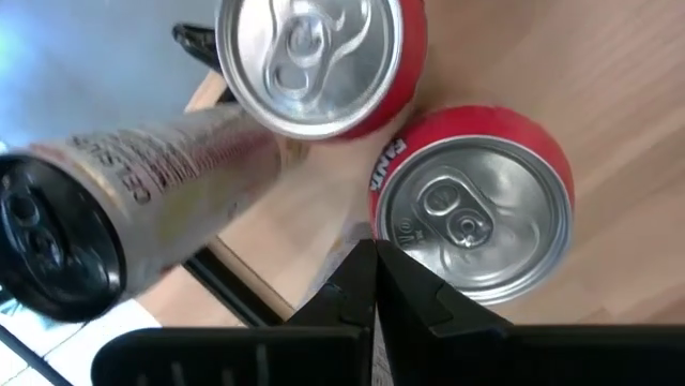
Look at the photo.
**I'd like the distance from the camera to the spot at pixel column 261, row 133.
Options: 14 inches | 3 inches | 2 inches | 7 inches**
7 inches

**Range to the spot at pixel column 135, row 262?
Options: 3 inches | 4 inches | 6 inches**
4 inches

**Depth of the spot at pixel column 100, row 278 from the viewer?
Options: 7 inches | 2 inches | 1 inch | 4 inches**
4 inches

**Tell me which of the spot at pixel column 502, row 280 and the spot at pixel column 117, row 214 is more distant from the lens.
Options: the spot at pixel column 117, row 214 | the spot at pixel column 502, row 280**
the spot at pixel column 502, row 280

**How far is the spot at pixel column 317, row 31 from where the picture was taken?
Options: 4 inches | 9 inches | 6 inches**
4 inches

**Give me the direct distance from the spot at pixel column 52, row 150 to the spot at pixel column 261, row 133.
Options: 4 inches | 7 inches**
4 inches

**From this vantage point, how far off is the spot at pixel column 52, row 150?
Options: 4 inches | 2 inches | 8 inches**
4 inches

